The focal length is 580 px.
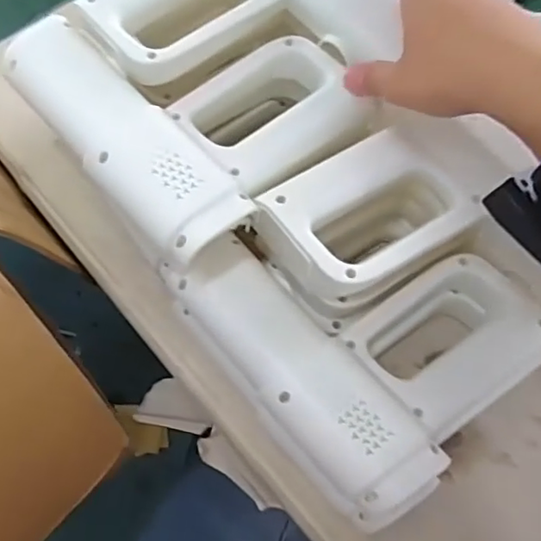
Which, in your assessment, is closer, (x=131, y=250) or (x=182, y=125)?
(x=182, y=125)

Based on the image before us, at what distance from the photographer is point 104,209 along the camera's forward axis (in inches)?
17.68

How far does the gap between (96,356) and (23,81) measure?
90.2 centimetres

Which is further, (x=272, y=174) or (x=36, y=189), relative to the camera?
(x=36, y=189)

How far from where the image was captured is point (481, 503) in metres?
0.42

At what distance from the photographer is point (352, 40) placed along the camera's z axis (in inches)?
15.79

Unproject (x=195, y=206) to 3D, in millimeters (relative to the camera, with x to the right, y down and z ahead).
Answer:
(-48, -39, 352)

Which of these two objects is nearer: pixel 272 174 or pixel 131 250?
pixel 272 174

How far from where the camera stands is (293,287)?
0.43m

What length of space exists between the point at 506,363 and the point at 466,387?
3.4cm

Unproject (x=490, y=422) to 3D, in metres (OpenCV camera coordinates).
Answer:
(0.149, 0.106, 0.441)

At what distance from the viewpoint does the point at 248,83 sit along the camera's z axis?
432 millimetres

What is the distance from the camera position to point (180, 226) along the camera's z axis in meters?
0.35

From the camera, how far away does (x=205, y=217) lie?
35.3 cm

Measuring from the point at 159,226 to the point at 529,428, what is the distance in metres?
0.29

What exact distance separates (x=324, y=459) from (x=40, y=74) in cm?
31.7

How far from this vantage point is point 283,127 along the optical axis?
395 millimetres

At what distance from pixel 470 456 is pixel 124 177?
0.995 feet

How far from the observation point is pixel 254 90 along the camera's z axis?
1.475ft

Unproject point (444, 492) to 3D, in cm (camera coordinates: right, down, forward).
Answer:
(11.3, 14.9, 42.1)

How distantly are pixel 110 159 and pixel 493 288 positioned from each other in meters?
0.27
